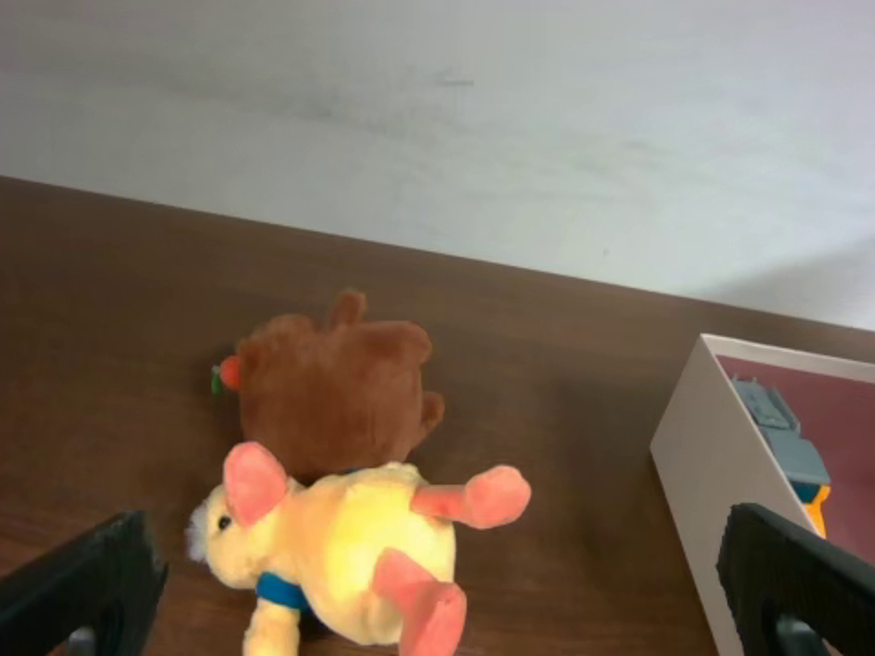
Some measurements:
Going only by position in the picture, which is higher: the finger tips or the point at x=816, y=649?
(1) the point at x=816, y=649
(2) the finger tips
2
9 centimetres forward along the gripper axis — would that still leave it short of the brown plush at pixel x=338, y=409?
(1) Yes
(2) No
1
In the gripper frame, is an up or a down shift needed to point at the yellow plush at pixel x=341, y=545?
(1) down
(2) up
1
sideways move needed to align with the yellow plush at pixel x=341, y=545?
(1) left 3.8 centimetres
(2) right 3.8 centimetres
1
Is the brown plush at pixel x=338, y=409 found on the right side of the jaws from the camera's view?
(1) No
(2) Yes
1
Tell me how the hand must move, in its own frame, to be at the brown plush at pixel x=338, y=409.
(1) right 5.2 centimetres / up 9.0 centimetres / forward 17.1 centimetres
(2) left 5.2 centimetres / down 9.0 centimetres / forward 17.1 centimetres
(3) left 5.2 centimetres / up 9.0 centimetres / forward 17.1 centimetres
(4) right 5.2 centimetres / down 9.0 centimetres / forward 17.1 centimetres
2
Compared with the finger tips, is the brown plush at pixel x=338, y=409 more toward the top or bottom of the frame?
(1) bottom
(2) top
2
